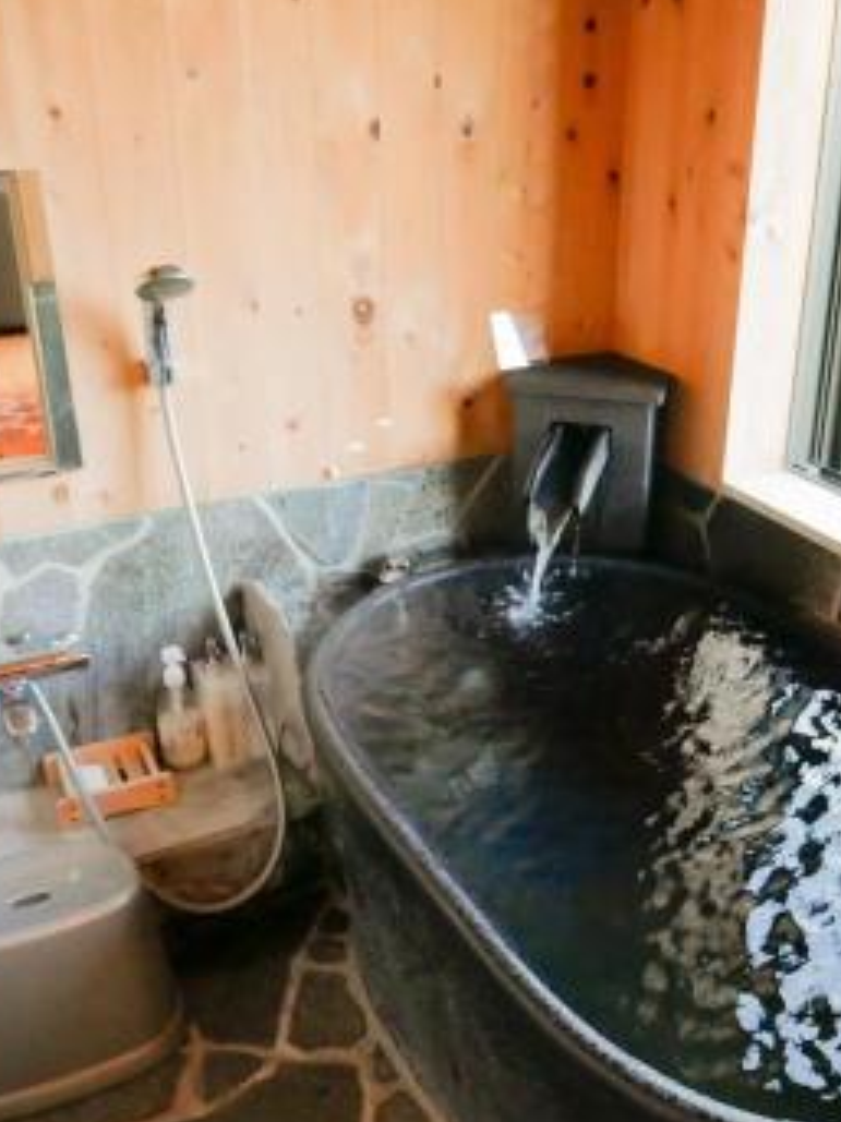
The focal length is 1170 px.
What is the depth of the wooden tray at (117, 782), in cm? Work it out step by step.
Opposite edges: (55, 809), (175, 779)
True span ≈ 27.7 cm
Span in pixels = √((175 − 55)² + (809 − 779)²) = 124 px
Distance from the camera = focal length × true span / span in pixels = 1170 × 27.7 / 124 = 261.4 cm
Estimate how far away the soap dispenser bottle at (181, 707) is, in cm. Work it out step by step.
Opposite edges: (167, 645), (186, 771)
True span ≈ 29.1 cm
Span in pixels = √((186 − 167)² + (771 − 645)²) = 127 px
Distance from the camera = focal length × true span / span in pixels = 1170 × 29.1 / 127 = 268.1 cm
